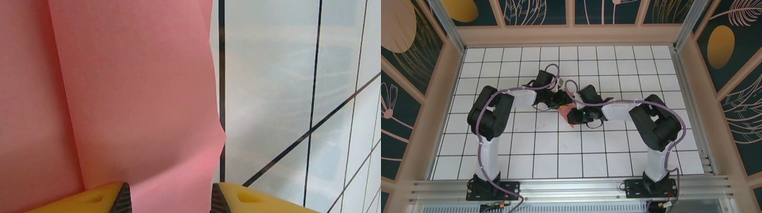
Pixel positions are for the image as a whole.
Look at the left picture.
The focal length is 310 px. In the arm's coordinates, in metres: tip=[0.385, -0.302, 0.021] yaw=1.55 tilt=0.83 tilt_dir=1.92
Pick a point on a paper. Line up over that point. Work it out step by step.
Paper: pixel (34, 74)
Where the gripper would land: (155, 188)
Offset right in the picture ≈ -0.032 m
Offset up in the picture ≈ 0.039 m
Picture right, in the arm's axes = (cos(yaw), sin(yaw)) = (cos(1.55), sin(1.55)) = (0.021, 1.000)
Picture up, in the arm's axes = (-sin(yaw), cos(yaw)) = (-1.000, 0.021)
Move = offset right * picture right + offset up * picture up = -0.032 * (0.021, 1.000) + 0.039 * (-1.000, 0.021) = (-0.040, -0.031) m
Target = tip + move = (0.385, -0.302) + (-0.040, -0.031) = (0.345, -0.333) m
Distance to move = sqrt((-0.040)^2 + (-0.031)^2) = 0.051 m
Lined up already (within 0.02 m)? 0.051 >= 0.02, so no
